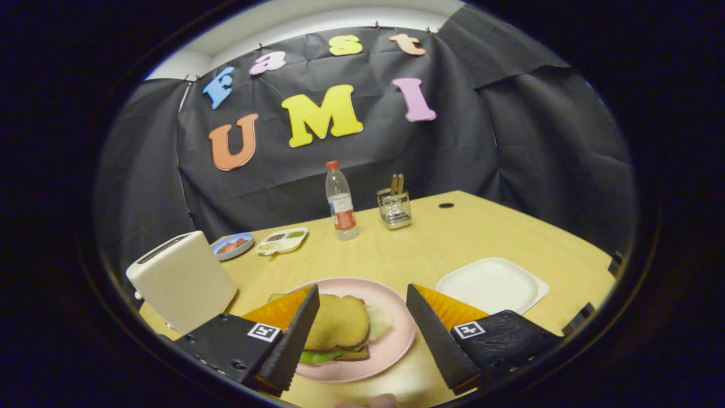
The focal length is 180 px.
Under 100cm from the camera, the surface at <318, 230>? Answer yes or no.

yes

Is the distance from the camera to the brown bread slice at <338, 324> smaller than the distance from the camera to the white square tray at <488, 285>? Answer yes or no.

yes

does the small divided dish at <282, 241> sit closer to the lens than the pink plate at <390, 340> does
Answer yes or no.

no

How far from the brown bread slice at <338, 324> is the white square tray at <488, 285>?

about 213mm

